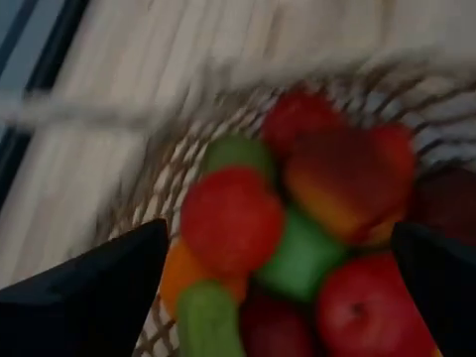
(1) Vertically in the frame, which direction is the dark red apple located at [273, 325] from the fruit located at [231, 224]: down or up?
Solution: down
(2) From the camera's view, is my hand to the left of the produce located at [207, 306]?
Solution: nope
(3) Judging by the photo, is the fruit located at [231, 224] left of the gripper fingertips or right of them?
Solution: left
(4) Relative to the dark red apple located at [273, 325], where is the produce located at [207, 306] along the camera's left/right, up/down and forward/back axes? I need it in cm.
Solution: left 4.5 cm; up 2.3 cm; back 2.3 cm
(5) Is 6 cm of forward travel too little to carry the fingertips to the point where they line up with the fruit located at [231, 224]?
Solution: yep
